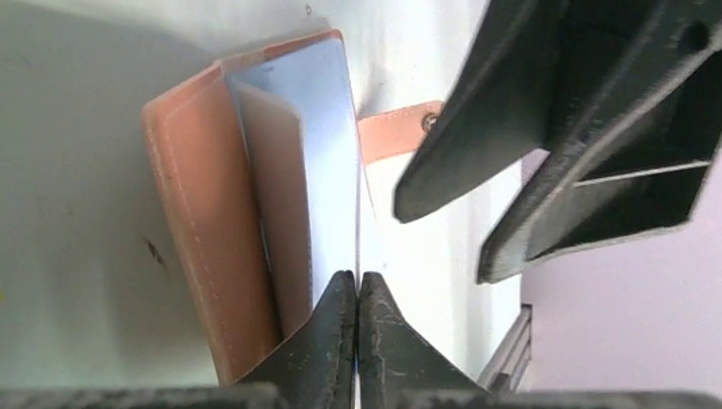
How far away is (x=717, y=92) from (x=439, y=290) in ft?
0.80

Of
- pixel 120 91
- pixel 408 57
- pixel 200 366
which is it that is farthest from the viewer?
pixel 408 57

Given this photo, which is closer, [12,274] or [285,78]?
[12,274]

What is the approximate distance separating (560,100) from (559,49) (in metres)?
0.02

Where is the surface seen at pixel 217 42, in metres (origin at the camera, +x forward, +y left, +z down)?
(0.171, 0.042, -0.048)

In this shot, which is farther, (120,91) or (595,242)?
(595,242)

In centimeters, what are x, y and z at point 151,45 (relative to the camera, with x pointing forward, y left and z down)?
(14.7, 5.3, -4.0)

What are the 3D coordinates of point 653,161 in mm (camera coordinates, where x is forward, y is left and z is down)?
(171, -87, -13)

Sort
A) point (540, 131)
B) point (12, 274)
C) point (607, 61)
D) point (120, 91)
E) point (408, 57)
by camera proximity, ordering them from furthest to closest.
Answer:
1. point (408, 57)
2. point (540, 131)
3. point (607, 61)
4. point (120, 91)
5. point (12, 274)

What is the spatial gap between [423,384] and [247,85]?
10.6 cm

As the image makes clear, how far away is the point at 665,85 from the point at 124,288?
146 mm

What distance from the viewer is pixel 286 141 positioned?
0.15m

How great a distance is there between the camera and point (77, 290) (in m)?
0.13

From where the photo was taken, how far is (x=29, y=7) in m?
0.12

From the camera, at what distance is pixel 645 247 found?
71.6 cm

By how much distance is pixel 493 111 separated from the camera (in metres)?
0.19

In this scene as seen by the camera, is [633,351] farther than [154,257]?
Yes

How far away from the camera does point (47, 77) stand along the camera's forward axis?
0.12 meters

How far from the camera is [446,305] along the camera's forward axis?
404mm

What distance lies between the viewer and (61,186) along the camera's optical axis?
12.4 cm

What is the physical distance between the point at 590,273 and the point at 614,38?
619 millimetres

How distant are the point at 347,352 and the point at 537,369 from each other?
763mm

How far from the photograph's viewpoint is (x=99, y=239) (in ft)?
0.44
